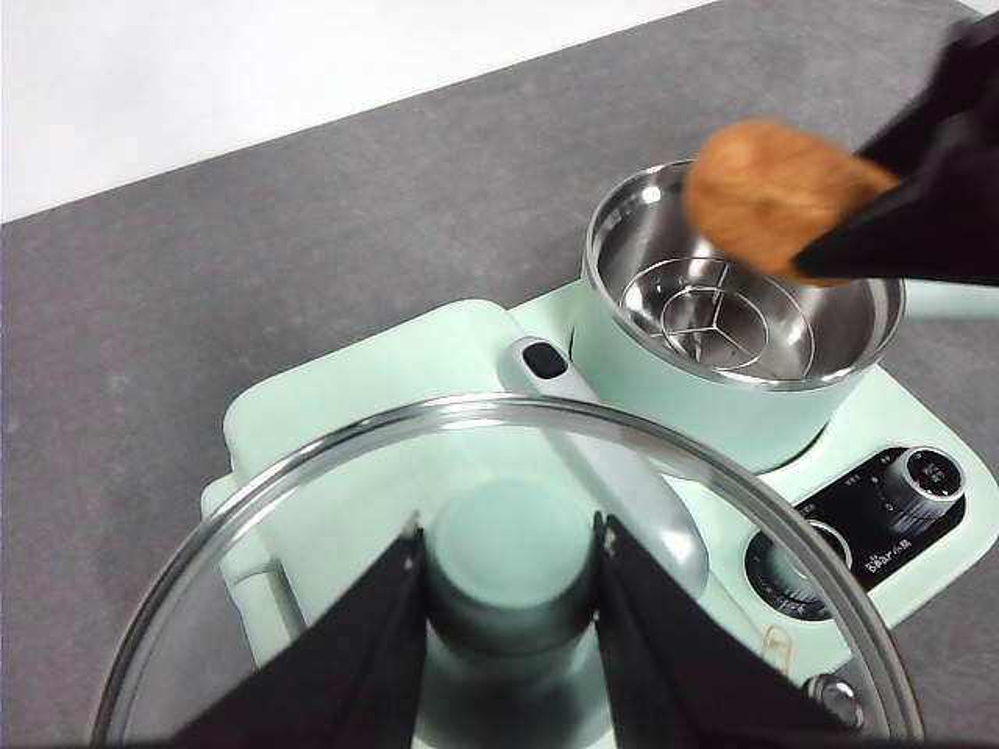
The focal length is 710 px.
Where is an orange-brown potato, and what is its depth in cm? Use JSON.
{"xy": [768, 186], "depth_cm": 21.4}
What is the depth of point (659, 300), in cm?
41.5
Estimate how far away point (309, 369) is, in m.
0.378
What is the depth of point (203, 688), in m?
0.321
